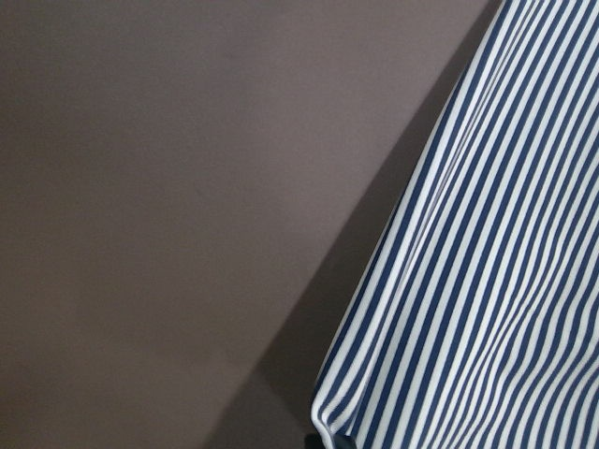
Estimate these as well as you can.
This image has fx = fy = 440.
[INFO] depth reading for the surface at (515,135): 20.3 centimetres.
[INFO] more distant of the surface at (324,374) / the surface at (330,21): The surface at (330,21).
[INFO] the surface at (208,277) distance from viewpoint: 19.5 centimetres.
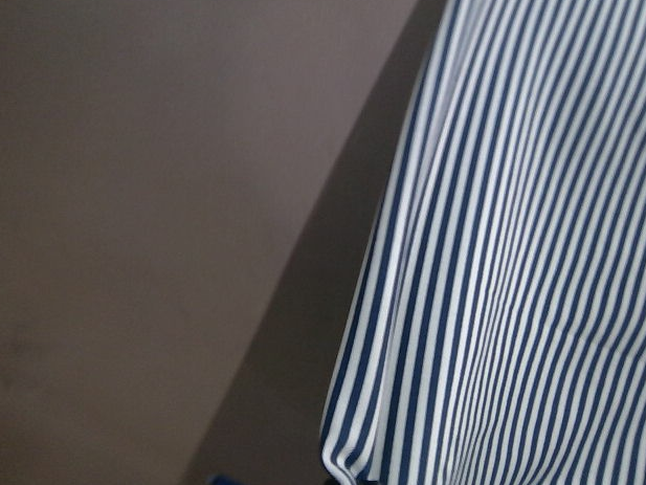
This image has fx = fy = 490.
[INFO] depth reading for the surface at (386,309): 18.2 centimetres.
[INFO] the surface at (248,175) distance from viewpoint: 23.1 centimetres.
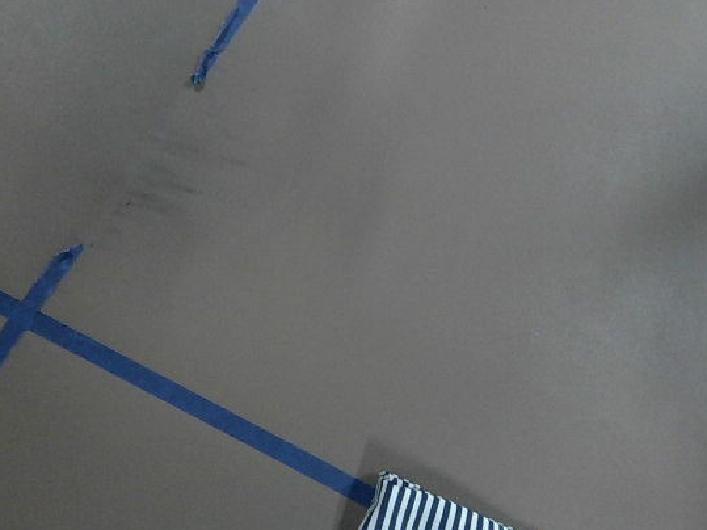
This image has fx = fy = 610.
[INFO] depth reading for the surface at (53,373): 29.3 centimetres.
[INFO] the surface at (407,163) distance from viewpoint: 34.3 centimetres.
